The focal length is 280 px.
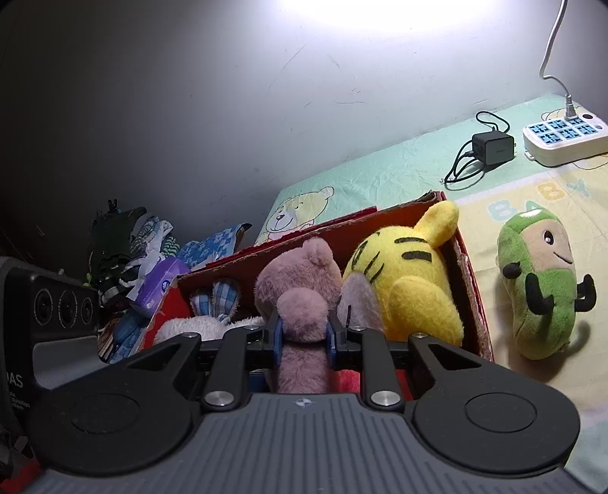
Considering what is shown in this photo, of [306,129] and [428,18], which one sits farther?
[306,129]

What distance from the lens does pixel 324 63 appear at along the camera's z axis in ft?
1.625

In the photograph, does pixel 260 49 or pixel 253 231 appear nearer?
pixel 260 49

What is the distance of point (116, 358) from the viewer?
1.791 feet

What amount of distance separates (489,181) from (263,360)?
403 mm

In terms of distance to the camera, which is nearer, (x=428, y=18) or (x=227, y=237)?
(x=428, y=18)

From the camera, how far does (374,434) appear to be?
4.5 cm

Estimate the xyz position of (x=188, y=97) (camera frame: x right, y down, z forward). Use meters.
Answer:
(-0.286, -0.364, 0.581)

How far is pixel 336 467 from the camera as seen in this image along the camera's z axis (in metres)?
0.037

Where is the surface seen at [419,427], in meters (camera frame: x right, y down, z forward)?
(0.023, 0.037, 0.045)

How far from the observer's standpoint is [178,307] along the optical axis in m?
0.300

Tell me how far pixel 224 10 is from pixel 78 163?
76.6 centimetres

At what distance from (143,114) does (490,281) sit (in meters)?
0.831

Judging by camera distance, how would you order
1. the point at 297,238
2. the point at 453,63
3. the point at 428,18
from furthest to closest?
the point at 453,63 → the point at 428,18 → the point at 297,238

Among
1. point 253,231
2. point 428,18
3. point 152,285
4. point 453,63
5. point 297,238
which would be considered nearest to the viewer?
point 297,238

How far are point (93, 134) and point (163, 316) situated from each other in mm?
794

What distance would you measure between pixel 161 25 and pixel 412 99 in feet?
1.992

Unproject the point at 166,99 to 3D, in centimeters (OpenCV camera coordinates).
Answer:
(-35.3, -37.3, 58.7)

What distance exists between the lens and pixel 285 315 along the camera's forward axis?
0.423ft

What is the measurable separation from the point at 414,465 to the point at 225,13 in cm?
69.3

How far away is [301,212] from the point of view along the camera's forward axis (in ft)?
1.836

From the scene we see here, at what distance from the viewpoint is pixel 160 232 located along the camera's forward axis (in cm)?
73.4

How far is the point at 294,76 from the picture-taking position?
524 millimetres
